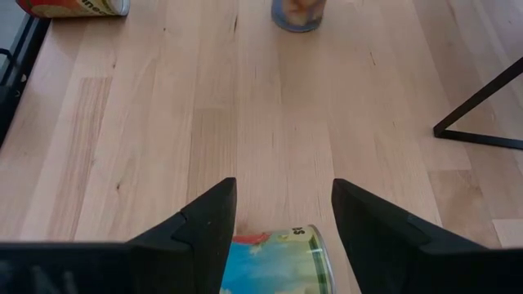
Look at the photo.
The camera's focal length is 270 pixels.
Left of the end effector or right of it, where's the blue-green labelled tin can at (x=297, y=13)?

Right.

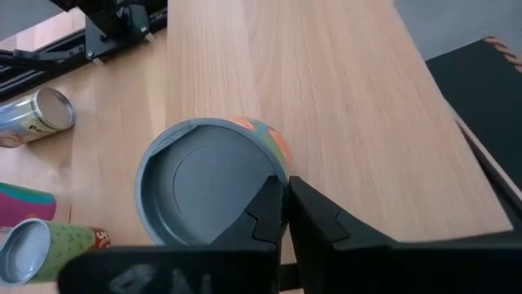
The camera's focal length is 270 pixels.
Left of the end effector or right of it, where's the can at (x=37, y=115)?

Left.

